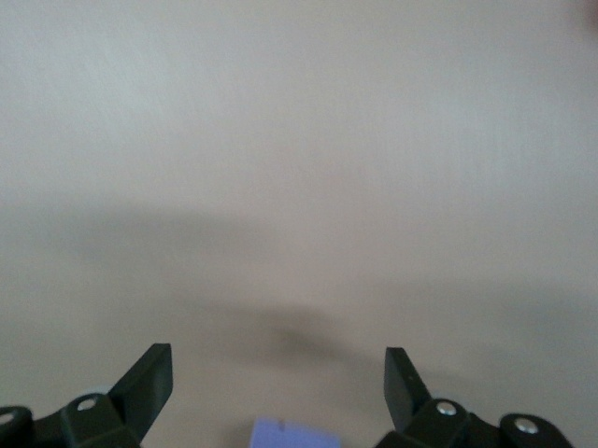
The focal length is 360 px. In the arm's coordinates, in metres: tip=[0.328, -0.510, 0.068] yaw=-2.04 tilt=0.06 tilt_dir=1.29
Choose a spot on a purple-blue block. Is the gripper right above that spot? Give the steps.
Purple-blue block: pixel (271, 433)
Going straight down, the gripper lands at: (292, 313)
Gap right in the image: about -0.014 m
Gap up in the image: about -0.080 m
Image right, in the arm's axes = (cos(yaw), sin(yaw)) = (cos(-2.04), sin(-2.04)) = (-0.452, -0.892)
Image up, in the arm's axes = (-sin(yaw), cos(yaw)) = (0.892, -0.452)
Move = gap right * image right + gap up * image up = -0.014 * (-0.452, -0.892) + (-0.080) * (0.892, -0.452) = (-0.065, 0.049) m
Goal = tip + move = (0.328, -0.510) + (-0.065, 0.049) = (0.263, -0.461) m
Length of the move = sqrt((-0.065)^2 + 0.049^2) = 0.081 m
Lined up (within 0.02 m)? 0.081 >= 0.02, so no
